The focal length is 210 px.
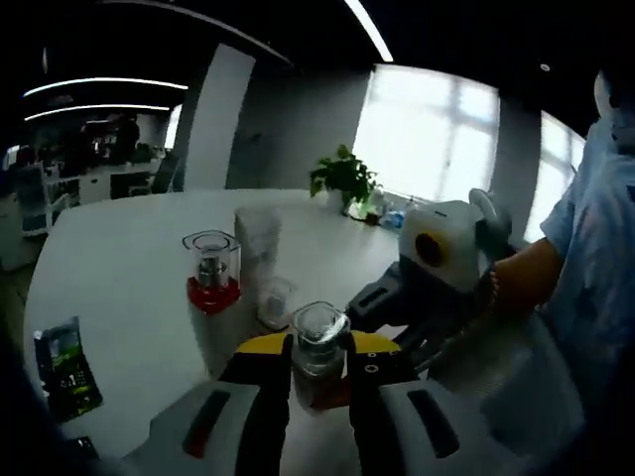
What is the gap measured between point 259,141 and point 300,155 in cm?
86.8

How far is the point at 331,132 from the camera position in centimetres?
255.9

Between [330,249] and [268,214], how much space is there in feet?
1.494

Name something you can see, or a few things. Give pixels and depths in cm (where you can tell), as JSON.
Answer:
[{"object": "green packet", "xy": [64, 367]}, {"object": "potted plant", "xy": [343, 178], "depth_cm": 111.4}]

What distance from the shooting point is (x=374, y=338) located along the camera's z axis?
0.096m

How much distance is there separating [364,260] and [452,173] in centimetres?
210.5

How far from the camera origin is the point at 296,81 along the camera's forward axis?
265.7cm

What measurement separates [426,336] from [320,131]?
2.938 metres

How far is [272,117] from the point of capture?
9.582 ft

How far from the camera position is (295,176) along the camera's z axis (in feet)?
9.521

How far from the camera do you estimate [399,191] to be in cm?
231.6

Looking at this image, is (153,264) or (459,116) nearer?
(153,264)

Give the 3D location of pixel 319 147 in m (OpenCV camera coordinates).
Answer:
(-0.015, -1.233, 2.672)

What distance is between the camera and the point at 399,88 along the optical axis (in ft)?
6.704

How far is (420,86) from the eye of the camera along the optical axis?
75.22 inches

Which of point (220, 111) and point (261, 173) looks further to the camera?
point (261, 173)

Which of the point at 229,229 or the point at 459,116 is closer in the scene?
the point at 229,229

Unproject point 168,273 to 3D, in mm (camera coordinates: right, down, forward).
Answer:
(-289, 66, 317)
